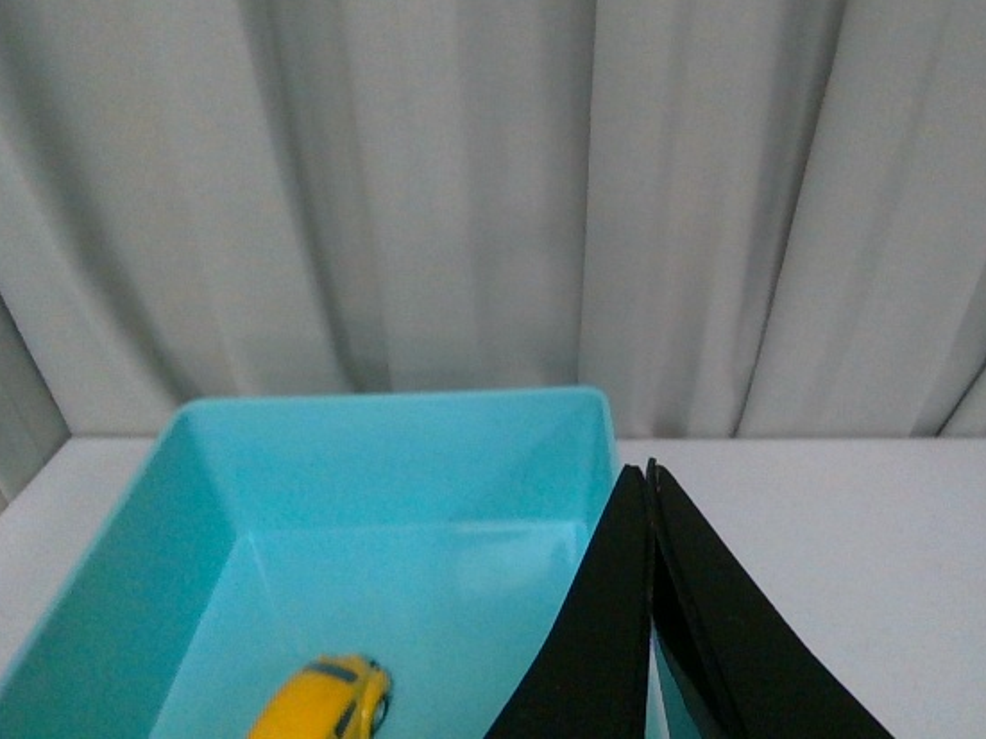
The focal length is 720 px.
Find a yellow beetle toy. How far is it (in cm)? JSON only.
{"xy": [326, 705], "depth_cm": 31.2}
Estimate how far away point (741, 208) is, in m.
0.41
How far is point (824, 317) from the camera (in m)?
0.45
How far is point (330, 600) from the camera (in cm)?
40.7
